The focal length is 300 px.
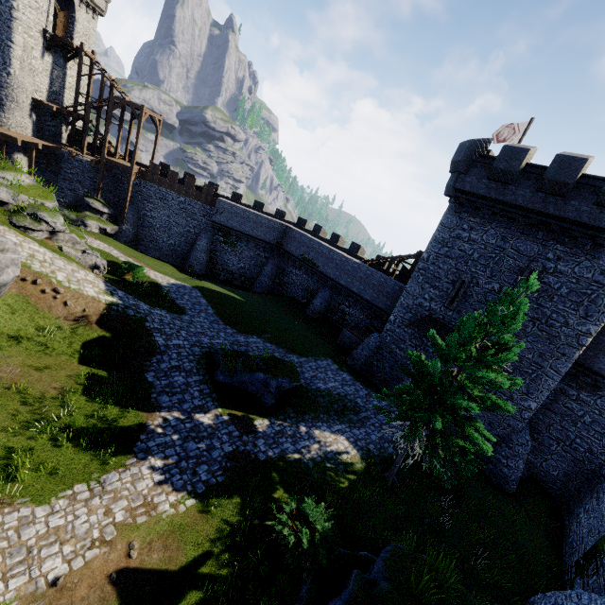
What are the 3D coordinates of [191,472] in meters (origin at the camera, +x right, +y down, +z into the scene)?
(-4.05, 6.19, 11.04)

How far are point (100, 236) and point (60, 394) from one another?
24439 millimetres

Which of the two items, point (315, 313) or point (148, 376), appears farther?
point (315, 313)

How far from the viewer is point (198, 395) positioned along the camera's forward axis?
569 inches

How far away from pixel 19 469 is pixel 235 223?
28.3 metres

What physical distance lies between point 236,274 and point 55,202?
19090 mm

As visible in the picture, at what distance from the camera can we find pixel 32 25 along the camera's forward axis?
1058 inches

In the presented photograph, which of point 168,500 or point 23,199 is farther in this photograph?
point 23,199

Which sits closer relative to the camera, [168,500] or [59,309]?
[168,500]

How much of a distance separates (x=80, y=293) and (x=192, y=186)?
21.8 m

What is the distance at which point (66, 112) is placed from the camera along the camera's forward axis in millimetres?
31250

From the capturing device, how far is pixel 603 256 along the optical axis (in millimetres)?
14852

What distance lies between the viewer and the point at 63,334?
45.4ft

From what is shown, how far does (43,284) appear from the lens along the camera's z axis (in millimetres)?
13914

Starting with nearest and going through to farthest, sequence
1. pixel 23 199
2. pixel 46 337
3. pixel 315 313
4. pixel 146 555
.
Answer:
pixel 146 555
pixel 46 337
pixel 23 199
pixel 315 313

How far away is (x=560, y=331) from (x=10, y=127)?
45972 mm

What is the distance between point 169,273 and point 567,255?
93.8ft

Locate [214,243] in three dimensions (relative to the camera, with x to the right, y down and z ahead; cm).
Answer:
(-1026, -686, 3512)

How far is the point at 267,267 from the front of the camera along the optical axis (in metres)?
34.9

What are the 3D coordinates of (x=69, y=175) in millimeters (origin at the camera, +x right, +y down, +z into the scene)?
(-24265, -13240, 31500)

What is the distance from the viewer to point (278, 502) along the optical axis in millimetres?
11172

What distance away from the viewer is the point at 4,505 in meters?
8.29

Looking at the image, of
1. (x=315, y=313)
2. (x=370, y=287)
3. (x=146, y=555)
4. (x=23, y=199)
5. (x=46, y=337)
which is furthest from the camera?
(x=315, y=313)
